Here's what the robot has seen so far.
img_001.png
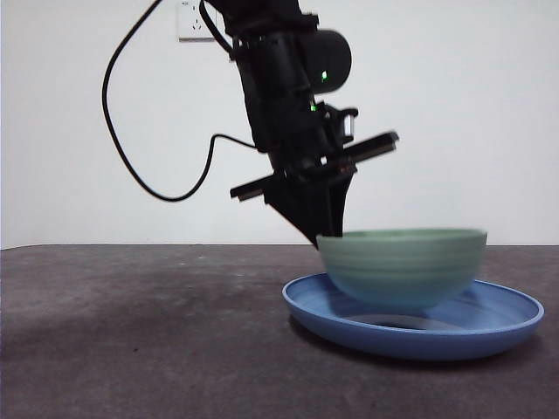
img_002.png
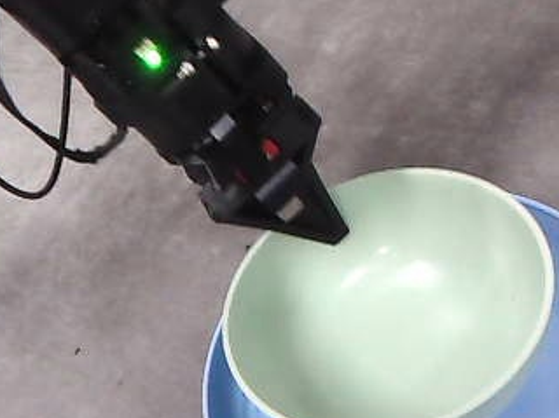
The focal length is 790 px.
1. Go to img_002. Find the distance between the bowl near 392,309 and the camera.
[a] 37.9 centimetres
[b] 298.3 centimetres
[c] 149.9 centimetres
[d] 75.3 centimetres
a
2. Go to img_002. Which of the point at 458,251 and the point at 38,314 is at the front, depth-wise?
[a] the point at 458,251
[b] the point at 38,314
a
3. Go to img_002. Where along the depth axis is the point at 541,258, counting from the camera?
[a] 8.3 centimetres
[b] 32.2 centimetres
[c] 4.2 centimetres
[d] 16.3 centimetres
b
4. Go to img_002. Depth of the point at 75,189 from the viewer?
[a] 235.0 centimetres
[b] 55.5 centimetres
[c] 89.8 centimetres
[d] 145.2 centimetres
b
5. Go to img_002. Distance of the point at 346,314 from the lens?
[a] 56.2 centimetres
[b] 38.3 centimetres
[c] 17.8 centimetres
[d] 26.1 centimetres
b
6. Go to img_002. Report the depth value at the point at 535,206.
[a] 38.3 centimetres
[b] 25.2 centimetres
a
